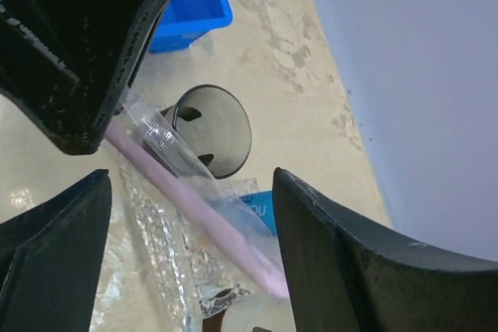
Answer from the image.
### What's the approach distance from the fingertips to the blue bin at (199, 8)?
298 mm

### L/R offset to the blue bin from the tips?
right by 6 mm

